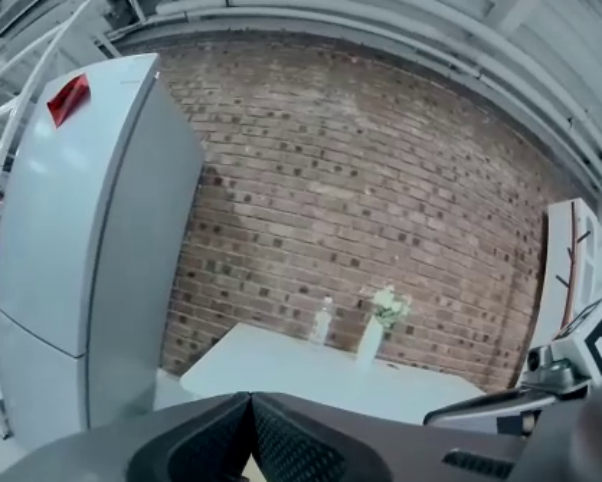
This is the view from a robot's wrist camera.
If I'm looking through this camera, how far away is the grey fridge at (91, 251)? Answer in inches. 14.2 in
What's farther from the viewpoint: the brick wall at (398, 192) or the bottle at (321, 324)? The brick wall
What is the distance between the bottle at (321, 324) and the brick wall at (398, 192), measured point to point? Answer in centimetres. 73.2 cm
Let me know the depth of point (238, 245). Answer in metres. 0.973 m
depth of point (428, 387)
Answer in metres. 0.732 m
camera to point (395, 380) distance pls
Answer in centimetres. 72.7 cm
